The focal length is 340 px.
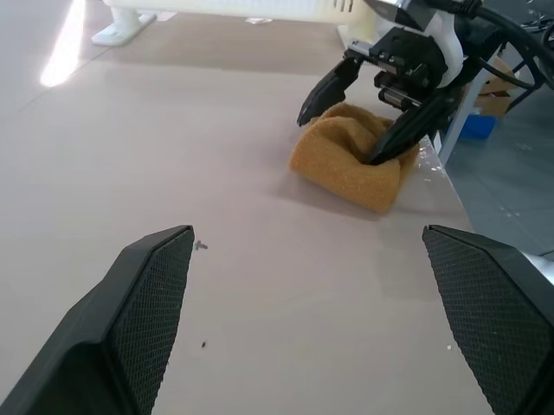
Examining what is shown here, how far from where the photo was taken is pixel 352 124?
239 millimetres

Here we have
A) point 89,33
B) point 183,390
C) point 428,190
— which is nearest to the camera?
point 183,390

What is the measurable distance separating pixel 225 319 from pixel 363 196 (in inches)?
4.77

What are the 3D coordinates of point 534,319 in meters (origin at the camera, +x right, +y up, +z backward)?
(0.046, -0.020, -0.060)

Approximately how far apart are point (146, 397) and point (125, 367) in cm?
1.2

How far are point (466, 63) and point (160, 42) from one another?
40.0 cm

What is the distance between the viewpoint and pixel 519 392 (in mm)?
63

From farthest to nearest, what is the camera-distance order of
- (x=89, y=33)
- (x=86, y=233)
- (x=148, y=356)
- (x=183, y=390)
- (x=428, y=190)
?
(x=89, y=33)
(x=428, y=190)
(x=86, y=233)
(x=183, y=390)
(x=148, y=356)

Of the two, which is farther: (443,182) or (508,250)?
(443,182)

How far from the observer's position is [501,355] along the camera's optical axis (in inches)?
2.69

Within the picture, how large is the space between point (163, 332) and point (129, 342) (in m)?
0.016

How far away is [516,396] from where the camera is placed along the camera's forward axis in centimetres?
6.4

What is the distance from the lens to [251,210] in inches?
8.89

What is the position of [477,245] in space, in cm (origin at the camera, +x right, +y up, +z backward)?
(4.6, -0.8, -7.8)

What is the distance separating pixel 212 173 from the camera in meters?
0.254

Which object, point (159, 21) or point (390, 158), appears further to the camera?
point (159, 21)

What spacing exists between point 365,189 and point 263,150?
9.4 centimetres

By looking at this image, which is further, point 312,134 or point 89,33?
point 89,33

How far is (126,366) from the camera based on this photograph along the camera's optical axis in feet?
0.203

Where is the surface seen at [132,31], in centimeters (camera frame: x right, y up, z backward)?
(-20.8, 25.7, -48.5)

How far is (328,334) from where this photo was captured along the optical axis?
162 mm

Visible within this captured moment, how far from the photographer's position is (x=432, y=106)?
9.37 inches

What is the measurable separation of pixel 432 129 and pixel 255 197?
0.443 ft
